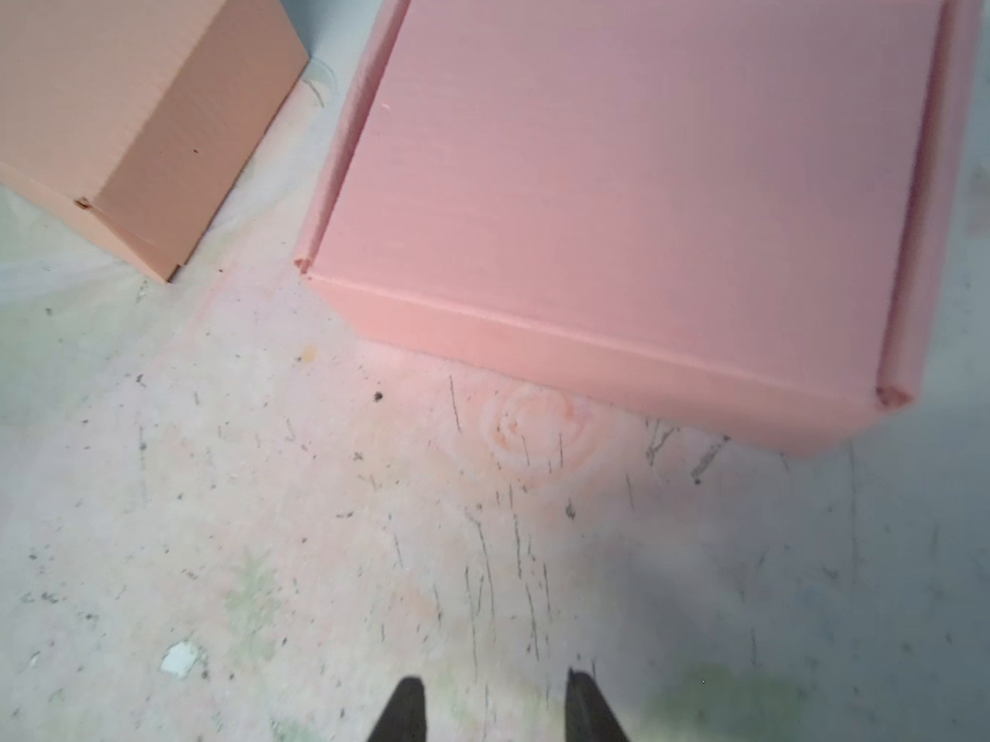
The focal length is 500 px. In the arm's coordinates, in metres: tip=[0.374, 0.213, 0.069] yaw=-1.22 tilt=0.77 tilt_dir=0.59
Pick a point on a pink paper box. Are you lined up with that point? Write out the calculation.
Pink paper box: pixel (632, 178)
Where the gripper would land if lowered straight down: (525, 654)
Offset right in the image ≈ 0.037 m
Offset up in the image ≈ 0.113 m
Image right, in the arm's axes = (cos(yaw), sin(yaw)) = (cos(-1.22), sin(-1.22)) = (0.344, -0.939)
Image up, in the arm's axes = (-sin(yaw), cos(yaw)) = (0.939, 0.344)
Move = offset right · image right + offset up · image up = 0.037 · (0.344, -0.939) + 0.113 · (0.939, 0.344) = (0.119, 0.004) m
Target = tip + move = (0.374, 0.213) + (0.119, 0.004) = (0.493, 0.217) m
Length of the move = √(0.119² + 0.004²) = 0.119 m
Lined up (within 0.02 m)? 0.119 ≥ 0.02, so no
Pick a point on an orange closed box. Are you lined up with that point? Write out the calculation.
Orange closed box: pixel (91, 103)
Where the gripper would land if lowered straight down: (525, 654)
Offset right in the image ≈ -0.143 m
Offset up in the image ≈ 0.172 m
Image right, in the arm's axes = (cos(yaw), sin(yaw)) = (cos(-1.22), sin(-1.22)) = (0.344, -0.939)
Image up, in the arm's axes = (-sin(yaw), cos(yaw)) = (0.939, 0.344)
Move = offset right · image right + offset up · image up = -0.143 · (0.344, -0.939) + 0.172 · (0.939, 0.344) = (0.112, 0.193) m
Target = tip + move = (0.374, 0.213) + (0.112, 0.193) = (0.486, 0.406) m
Length of the move = √(0.112² + 0.193²) = 0.223 m
Lined up (within 0.02 m)? 0.223 ≥ 0.02, so no
